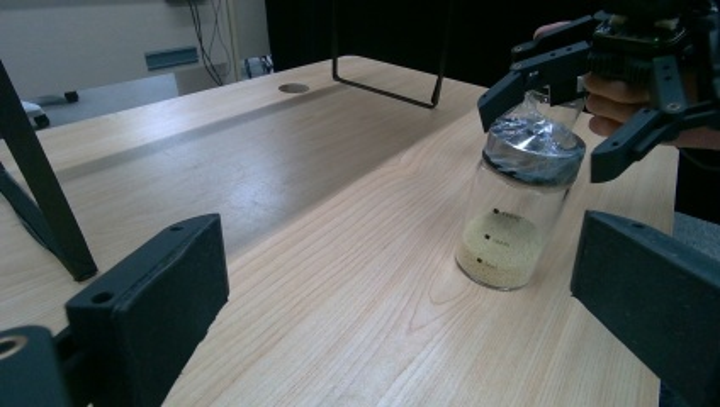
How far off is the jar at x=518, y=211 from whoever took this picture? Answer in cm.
24.5 centimeters
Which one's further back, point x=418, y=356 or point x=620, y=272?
Point x=418, y=356
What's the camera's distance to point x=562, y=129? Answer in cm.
24.1 centimeters
